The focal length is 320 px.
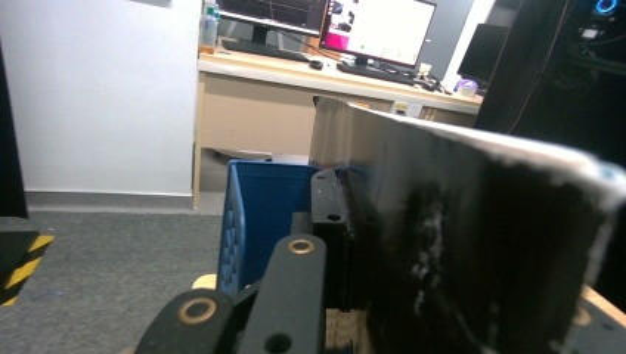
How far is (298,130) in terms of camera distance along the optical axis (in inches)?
61.55

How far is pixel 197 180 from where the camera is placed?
152.8cm

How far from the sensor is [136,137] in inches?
53.03

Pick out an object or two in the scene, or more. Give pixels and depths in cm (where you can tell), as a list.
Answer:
- blue rack [263,214]: 27.5 cm
- magazine [473,244]

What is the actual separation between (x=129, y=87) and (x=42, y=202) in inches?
25.64

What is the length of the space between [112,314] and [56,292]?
212 millimetres

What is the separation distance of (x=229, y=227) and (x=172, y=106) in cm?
124.4

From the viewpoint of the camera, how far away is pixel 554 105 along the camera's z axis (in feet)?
4.774

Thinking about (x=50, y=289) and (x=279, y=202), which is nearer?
(x=279, y=202)

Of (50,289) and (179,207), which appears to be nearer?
(50,289)

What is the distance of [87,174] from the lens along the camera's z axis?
1.375 metres

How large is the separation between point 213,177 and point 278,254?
1.893 m

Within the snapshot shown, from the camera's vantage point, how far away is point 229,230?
0.776 ft

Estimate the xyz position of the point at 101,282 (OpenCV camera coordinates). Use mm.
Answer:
(-747, 371, 1115)

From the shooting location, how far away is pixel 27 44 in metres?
1.093

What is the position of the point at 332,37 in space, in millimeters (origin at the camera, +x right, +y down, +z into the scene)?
(103, -763, 1749)

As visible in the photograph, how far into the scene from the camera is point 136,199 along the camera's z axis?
147.9 centimetres

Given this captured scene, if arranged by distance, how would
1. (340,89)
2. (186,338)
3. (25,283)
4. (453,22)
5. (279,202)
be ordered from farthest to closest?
(453,22) > (340,89) > (25,283) > (279,202) > (186,338)
